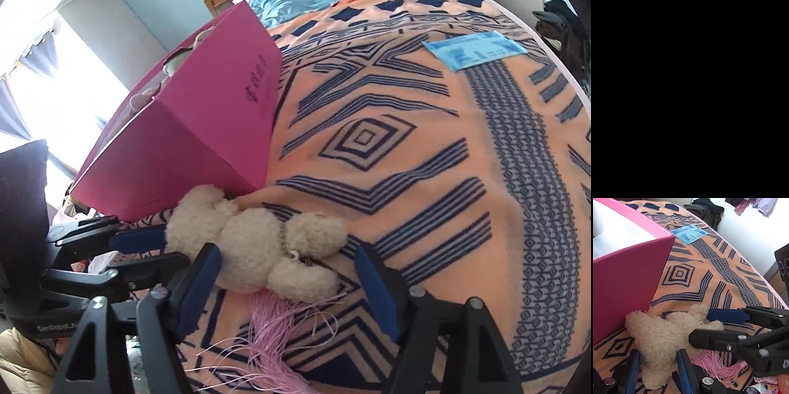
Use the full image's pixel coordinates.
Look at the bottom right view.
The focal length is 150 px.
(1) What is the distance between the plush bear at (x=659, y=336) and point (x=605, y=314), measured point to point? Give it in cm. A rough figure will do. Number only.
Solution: 5
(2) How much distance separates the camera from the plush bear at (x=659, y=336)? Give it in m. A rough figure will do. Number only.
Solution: 0.11
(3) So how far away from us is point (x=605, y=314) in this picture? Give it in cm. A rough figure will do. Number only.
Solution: 10
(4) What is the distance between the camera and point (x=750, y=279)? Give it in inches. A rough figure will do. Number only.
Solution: 14
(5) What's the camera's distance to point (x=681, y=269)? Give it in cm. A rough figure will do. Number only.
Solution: 25
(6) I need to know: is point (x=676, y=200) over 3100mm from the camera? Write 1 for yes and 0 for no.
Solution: 0
